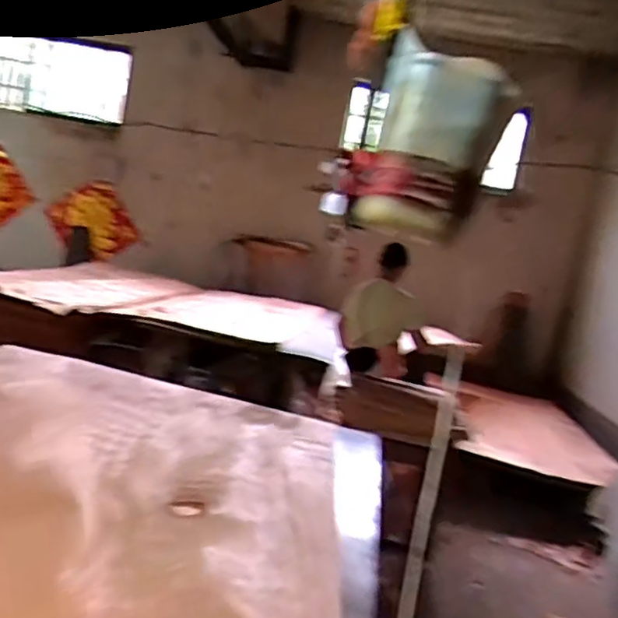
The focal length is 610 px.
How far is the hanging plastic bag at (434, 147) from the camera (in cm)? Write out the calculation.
Endpoints: (462, 57), (400, 234)
Real size ≈ 15.1 cm
Size in pixels = √((462 − 400)² + (234 − 57)²) = 188 px
Depth = focal length × real size ÷ size in pixels = 610 × 15.1 ÷ 188 = 49.0 cm
